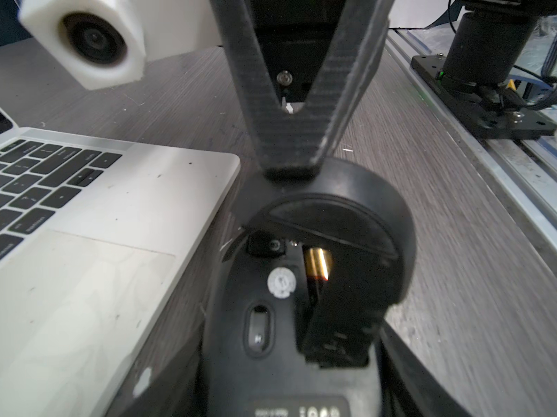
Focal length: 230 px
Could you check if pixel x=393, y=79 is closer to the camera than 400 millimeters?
yep

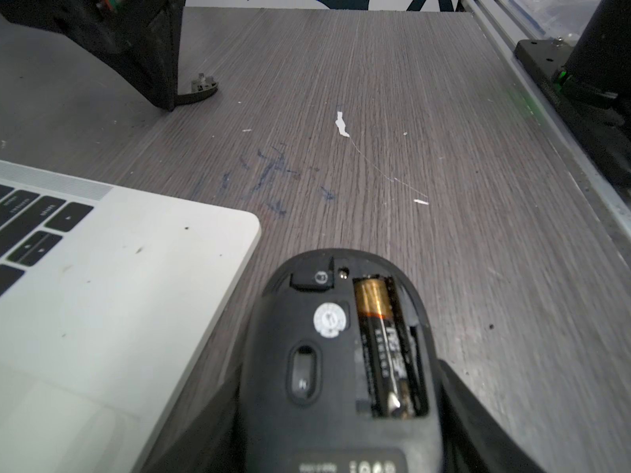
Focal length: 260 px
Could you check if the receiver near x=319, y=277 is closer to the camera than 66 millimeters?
nope

